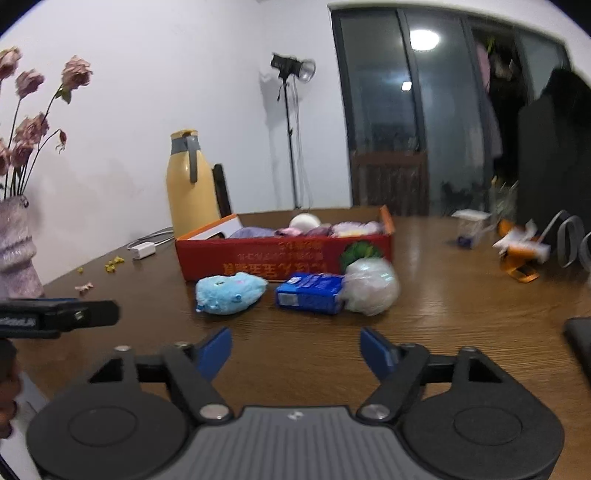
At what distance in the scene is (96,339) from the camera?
0.27 metres

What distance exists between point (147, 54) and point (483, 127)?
2246mm

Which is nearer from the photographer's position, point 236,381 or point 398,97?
point 236,381

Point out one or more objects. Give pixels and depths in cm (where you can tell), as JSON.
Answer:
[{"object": "light blue plush toy", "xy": [229, 291], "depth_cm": 30.3}, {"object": "red cardboard box", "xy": [259, 254], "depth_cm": 37.3}, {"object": "blue tissue pack", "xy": [310, 294], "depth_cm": 30.0}, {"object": "crumpled clear plastic bag", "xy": [371, 285]}, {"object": "yellow thermos jug", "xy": [190, 185], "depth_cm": 66.8}]

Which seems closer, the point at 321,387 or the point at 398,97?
the point at 321,387

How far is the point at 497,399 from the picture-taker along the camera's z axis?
0.161 feet

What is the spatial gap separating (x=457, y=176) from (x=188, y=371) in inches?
92.17

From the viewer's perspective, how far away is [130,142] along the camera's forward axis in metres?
0.78

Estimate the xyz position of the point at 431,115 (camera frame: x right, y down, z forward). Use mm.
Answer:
(1063, -1188, 1720)

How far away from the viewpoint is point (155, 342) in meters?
0.27

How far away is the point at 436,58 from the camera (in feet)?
4.90

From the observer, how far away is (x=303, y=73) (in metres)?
1.54

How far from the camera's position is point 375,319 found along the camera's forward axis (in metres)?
0.28

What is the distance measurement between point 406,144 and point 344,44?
996mm

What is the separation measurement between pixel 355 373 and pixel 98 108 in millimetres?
1004

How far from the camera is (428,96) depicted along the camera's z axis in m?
1.67

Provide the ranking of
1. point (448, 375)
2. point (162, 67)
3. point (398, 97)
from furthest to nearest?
1. point (398, 97)
2. point (162, 67)
3. point (448, 375)

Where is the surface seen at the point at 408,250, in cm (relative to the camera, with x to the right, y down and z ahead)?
(20.5, -3.0, 47.3)
